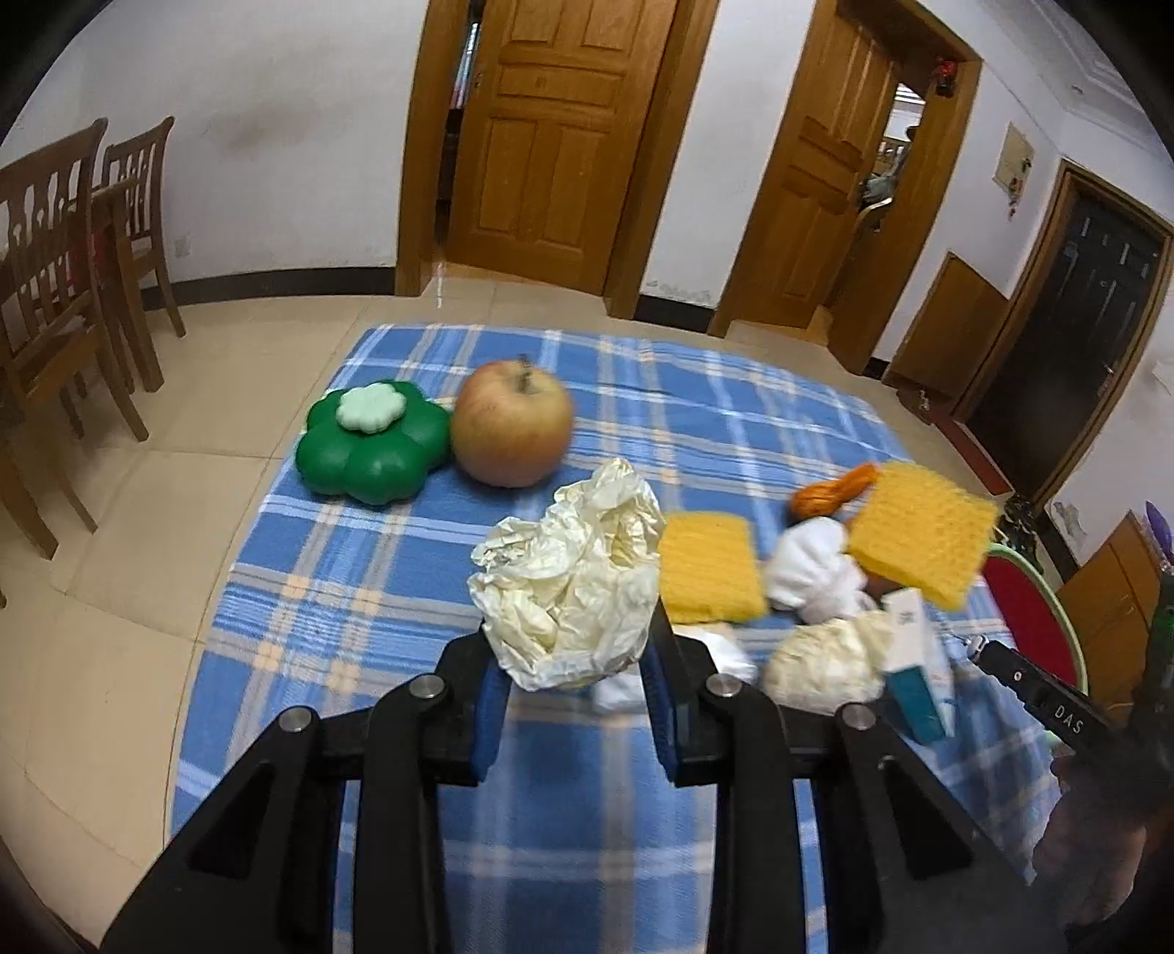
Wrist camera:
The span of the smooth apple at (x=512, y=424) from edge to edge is 63 millimetres.
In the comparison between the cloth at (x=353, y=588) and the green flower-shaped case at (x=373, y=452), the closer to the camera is the cloth.
